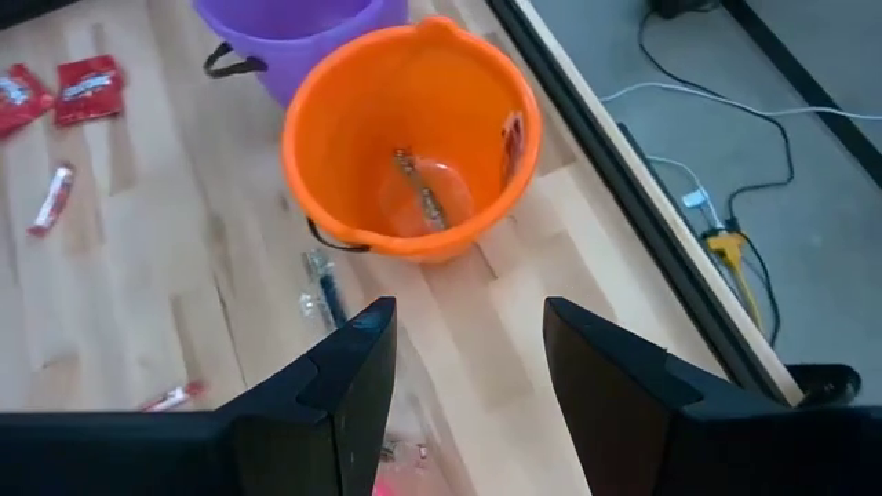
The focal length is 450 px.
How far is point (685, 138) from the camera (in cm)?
133.8
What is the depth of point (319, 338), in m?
0.383
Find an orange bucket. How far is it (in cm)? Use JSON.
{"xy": [414, 138], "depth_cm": 39.0}
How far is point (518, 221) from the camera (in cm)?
40.3
